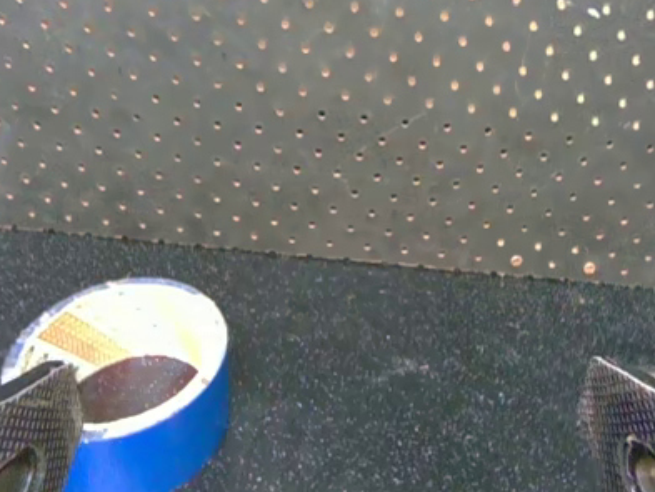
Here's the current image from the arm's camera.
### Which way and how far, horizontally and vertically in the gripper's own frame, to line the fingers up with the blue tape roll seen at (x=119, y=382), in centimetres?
left 11.1 centimetres; down 13.7 centimetres

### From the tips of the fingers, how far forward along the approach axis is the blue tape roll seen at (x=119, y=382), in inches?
around 4.9 inches

